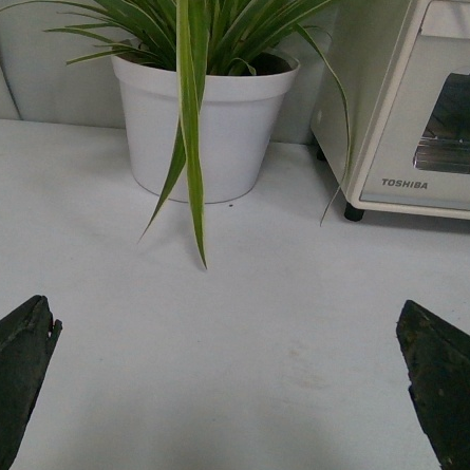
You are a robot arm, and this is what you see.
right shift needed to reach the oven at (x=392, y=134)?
yes
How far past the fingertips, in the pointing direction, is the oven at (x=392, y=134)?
approx. 25.8 cm
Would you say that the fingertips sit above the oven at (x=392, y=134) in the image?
no
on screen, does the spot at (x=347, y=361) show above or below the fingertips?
below
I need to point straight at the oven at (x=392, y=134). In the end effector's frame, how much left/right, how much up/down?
16.4 cm right, then 3.4 cm down
